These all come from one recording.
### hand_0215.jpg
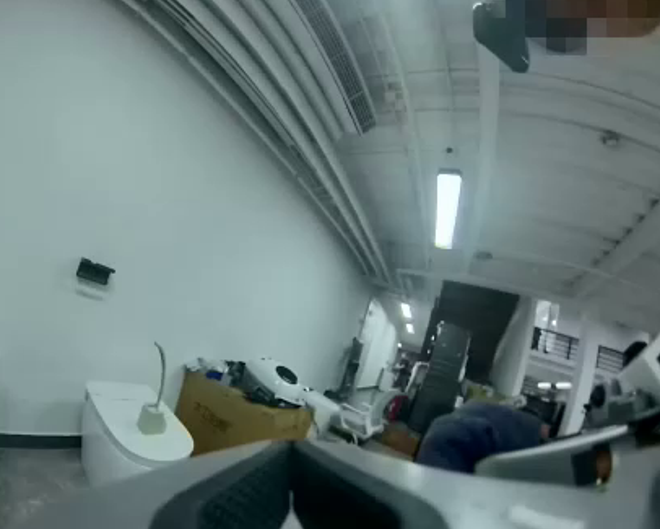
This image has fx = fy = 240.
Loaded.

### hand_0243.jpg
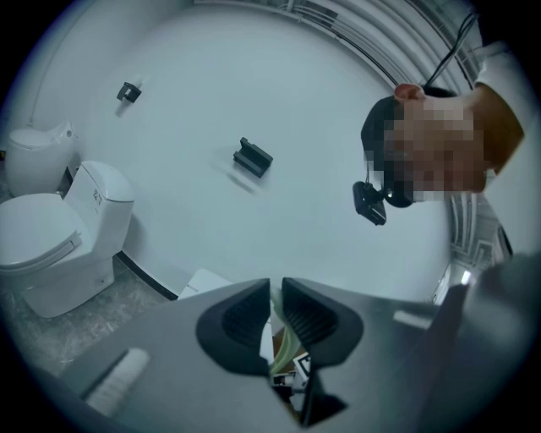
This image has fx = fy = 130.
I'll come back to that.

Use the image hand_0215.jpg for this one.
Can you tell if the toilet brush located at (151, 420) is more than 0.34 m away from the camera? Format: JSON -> {"answer": true}
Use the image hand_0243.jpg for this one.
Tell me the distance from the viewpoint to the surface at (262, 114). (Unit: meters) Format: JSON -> {"answer_m": 0.60}
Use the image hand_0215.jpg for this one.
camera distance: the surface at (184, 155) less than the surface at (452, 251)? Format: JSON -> {"answer": true}
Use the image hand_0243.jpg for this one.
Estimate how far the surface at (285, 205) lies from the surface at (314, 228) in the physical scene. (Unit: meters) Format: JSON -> {"answer_m": 0.22}
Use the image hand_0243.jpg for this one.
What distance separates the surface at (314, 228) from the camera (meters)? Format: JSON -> {"answer_m": 0.72}
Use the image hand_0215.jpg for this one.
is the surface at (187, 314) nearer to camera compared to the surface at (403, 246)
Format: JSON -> {"answer": true}
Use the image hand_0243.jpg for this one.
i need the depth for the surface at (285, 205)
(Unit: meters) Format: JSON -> {"answer_m": 0.68}
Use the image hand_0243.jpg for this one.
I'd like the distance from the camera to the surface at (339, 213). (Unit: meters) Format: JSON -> {"answer_m": 0.73}
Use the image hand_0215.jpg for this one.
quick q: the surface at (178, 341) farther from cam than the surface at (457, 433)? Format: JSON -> {"answer": true}
